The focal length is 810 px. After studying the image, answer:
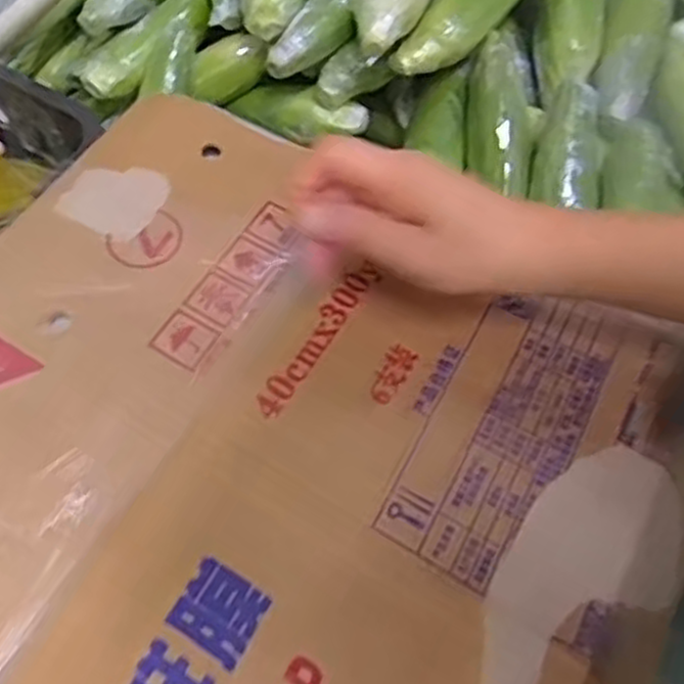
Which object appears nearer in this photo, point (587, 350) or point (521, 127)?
point (587, 350)

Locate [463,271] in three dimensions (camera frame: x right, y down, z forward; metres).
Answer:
(0.056, -0.035, 0.391)

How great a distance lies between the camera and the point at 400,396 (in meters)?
0.422

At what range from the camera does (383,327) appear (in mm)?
442

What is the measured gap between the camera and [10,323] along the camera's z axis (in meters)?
0.417

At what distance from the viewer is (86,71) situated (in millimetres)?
775

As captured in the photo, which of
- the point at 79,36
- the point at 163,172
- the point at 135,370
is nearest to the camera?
the point at 135,370

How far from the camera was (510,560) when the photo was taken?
0.385 m

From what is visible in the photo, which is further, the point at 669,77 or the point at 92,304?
the point at 669,77

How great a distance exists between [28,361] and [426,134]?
1.630ft

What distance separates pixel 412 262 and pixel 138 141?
0.691 ft

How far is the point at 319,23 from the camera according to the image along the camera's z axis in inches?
28.41

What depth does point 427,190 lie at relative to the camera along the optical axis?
0.384 metres

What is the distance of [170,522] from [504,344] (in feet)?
0.639

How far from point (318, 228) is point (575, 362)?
15.2 centimetres

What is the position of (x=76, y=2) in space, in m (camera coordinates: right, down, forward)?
(-0.285, -0.366, 0.804)

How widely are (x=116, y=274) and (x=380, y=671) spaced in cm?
23.6

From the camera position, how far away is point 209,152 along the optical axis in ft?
1.624

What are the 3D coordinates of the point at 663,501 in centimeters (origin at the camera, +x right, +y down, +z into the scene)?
(14.9, 7.3, 42.6)

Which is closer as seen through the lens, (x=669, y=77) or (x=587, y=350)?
(x=587, y=350)

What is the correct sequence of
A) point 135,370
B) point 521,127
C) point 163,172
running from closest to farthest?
point 135,370, point 163,172, point 521,127

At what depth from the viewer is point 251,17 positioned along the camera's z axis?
0.749 m

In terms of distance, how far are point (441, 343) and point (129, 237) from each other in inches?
7.22
